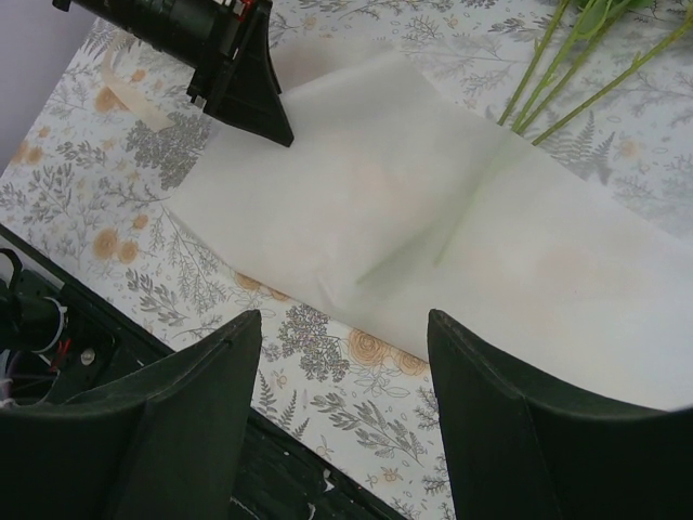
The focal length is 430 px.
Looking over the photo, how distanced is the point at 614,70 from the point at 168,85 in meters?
0.51

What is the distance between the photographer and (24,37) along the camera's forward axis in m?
0.61

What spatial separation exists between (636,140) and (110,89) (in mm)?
635

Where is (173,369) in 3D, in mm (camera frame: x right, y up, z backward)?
(-37, -22, -90)

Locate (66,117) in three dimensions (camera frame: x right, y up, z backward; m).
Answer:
(-0.404, 0.212, -0.606)

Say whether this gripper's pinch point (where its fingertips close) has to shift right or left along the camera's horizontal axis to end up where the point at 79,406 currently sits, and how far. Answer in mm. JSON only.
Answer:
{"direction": "left", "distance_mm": 40}

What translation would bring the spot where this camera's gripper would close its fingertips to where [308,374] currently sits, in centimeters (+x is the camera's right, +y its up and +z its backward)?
(-3.5, -8.3, -24.7)

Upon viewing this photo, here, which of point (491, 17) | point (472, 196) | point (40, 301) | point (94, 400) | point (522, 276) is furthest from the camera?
point (40, 301)

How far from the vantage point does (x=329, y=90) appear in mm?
446

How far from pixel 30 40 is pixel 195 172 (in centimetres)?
38.4

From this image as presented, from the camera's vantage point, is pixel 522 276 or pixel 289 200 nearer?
pixel 522 276

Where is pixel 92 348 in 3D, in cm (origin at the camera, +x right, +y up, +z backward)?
(-28.9, -9.5, -47.9)

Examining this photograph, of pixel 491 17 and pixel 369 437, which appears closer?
pixel 369 437

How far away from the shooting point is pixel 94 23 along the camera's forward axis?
0.64 m

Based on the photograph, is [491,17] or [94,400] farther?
[491,17]

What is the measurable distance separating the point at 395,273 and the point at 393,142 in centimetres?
13.5

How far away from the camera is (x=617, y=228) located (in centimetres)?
34.3

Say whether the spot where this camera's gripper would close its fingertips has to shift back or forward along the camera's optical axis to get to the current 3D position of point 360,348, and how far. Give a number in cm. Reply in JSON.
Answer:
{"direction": "forward", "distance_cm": 23.7}

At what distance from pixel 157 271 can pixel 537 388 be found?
0.48 metres

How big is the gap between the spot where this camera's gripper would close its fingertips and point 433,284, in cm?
24.3

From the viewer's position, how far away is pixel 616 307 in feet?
1.08

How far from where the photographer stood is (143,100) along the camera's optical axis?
0.56 m

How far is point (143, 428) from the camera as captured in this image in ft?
0.21

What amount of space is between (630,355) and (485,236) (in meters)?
0.14

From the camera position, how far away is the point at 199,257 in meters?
0.47

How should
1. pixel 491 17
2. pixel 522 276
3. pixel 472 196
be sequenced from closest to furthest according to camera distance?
pixel 522 276
pixel 472 196
pixel 491 17

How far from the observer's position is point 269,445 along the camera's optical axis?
0.39m
